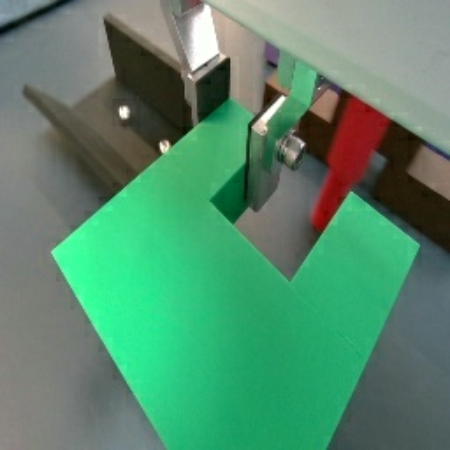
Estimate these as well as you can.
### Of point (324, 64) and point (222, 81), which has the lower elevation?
point (222, 81)

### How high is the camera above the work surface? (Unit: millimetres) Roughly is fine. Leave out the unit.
166

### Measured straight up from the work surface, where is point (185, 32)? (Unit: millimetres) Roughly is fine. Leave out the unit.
103

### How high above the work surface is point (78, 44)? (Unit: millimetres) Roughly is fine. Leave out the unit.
0

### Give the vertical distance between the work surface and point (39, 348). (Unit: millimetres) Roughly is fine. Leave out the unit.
0

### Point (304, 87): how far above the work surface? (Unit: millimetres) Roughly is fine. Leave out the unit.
103

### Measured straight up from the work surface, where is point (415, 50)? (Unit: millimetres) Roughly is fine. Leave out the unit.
137

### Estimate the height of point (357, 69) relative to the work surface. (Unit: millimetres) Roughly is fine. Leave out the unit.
130

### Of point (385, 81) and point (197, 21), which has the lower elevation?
point (197, 21)

